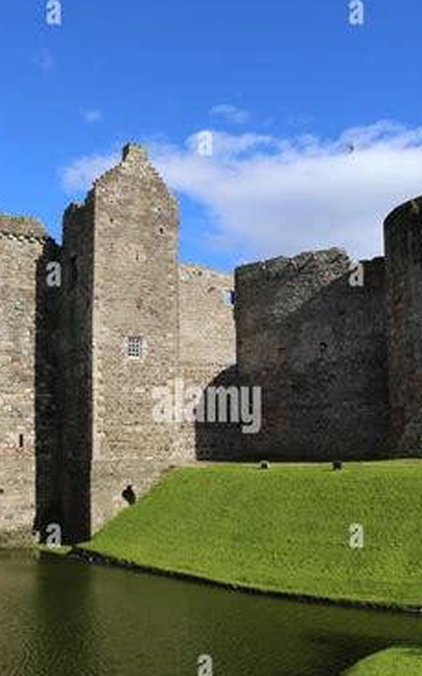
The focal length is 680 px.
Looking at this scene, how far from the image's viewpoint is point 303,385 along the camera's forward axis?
43420 millimetres

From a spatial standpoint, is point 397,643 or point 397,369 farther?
point 397,369

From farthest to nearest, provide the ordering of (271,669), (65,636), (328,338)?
(328,338), (65,636), (271,669)

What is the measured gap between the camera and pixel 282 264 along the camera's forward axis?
4578 centimetres

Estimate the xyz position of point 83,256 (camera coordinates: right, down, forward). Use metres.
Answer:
(-6.54, -4.00, 36.19)

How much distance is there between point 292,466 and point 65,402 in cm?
1299

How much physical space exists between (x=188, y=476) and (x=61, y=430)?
7804 millimetres

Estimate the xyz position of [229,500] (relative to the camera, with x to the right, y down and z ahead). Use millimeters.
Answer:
(829, 7312, 30030)

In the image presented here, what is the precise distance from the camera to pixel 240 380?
152ft

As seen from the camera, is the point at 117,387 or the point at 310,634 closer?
the point at 310,634

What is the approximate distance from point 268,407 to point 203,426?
14.9ft

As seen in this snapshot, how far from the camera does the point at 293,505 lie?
89.6ft

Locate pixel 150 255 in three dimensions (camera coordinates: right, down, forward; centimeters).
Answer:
(-322, -421, 3726)

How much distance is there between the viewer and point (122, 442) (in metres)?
34.5

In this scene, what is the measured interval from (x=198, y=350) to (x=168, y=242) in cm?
950

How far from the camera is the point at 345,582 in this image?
68.8ft

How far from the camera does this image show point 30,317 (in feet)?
123

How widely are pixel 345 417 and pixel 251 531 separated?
1624 centimetres

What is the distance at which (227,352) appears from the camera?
153ft

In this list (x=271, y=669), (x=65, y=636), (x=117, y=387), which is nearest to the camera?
(x=271, y=669)

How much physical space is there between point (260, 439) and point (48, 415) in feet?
47.7

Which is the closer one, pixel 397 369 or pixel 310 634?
pixel 310 634

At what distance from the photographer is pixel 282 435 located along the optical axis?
144ft
